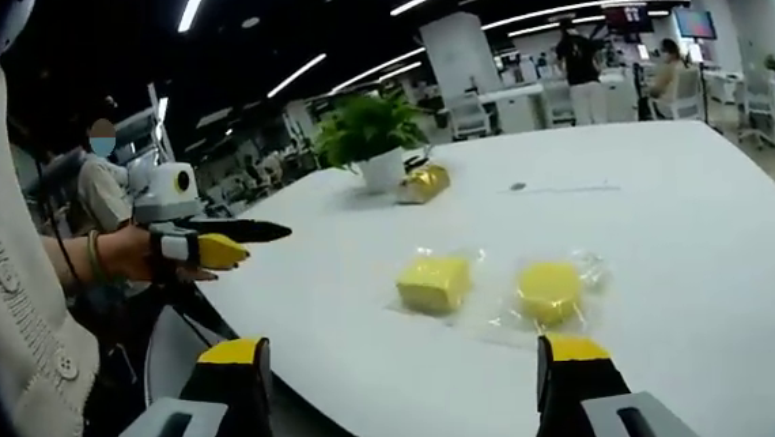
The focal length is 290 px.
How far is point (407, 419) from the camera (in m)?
0.232
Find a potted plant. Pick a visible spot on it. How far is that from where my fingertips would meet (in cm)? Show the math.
Where the fingertips would meet: pixel (426, 332), depth ~ 12.8 cm
Potted plant: pixel (369, 131), depth ~ 80.7 cm
Forward = object depth - fingertip depth = 80.7 - 12.8 = 67.9 cm
Right of the fingertips ~ -11.0 cm
Down from the fingertips ~ -29.8 cm
Total distance = sqrt(forward**2 + right**2 + down**2) = sqrt(67.9**2 + (-11.0)**2 + (-29.8)**2) = 75.0 cm
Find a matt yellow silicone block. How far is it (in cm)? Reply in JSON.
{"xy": [433, 286], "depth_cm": 35.8}
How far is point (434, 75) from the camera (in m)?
5.008
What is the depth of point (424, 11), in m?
4.461
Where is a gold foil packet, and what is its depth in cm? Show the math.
Location: (426, 181)
Edge pixels: (399, 202), (443, 168)
Size in the image = sqrt((443 - 399)**2 + (202 - 168)**2) = 56 px
Real size ~ 15.6 cm
Distance = focal length * real size / size in the image = 290 * 15.6 / 56 = 80.8 cm
